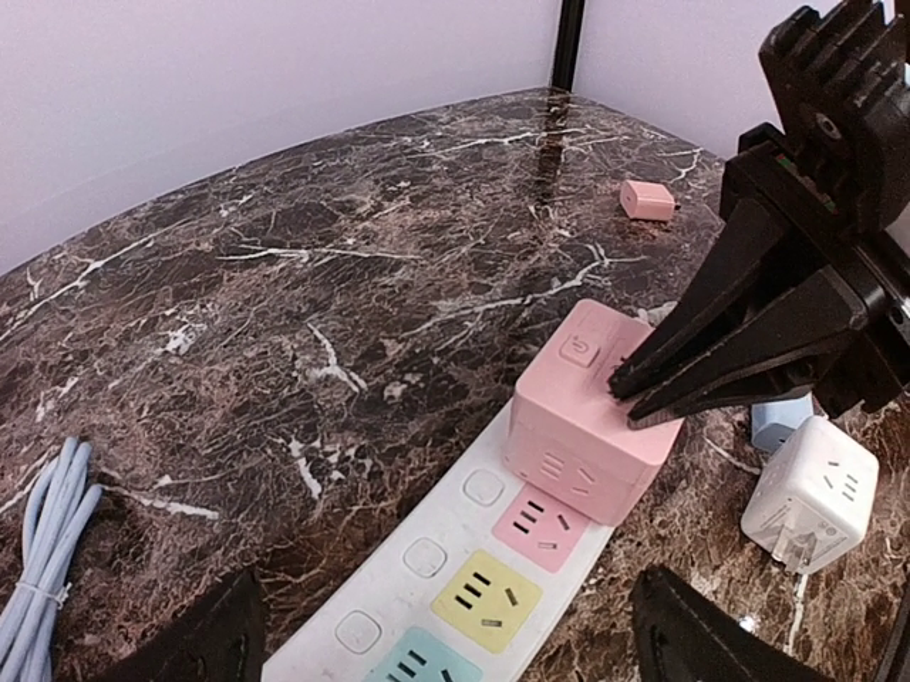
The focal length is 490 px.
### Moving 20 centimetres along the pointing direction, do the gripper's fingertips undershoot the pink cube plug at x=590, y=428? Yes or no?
no

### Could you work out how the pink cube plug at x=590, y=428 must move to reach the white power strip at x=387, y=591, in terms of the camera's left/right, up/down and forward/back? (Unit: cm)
7.3 left, 6.9 down and 1.3 forward

